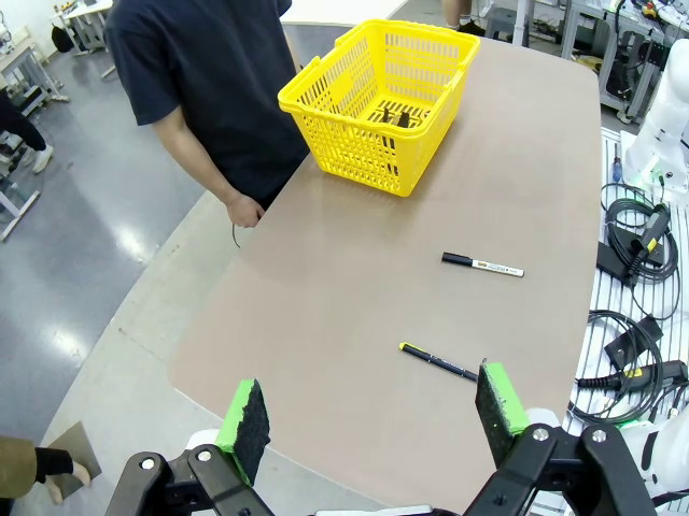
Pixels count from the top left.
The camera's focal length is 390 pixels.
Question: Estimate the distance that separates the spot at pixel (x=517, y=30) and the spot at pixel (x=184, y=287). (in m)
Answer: approx. 2.39 meters

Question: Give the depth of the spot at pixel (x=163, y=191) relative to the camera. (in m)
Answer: approx. 2.11 meters

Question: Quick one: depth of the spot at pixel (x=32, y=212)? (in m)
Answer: approx. 2.26 meters

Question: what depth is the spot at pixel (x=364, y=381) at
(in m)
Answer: approx. 0.53 meters

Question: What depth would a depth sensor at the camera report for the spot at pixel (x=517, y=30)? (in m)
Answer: approx. 1.93 meters

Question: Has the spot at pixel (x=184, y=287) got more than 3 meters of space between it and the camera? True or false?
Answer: false

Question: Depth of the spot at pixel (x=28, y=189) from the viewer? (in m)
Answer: approx. 2.42 meters

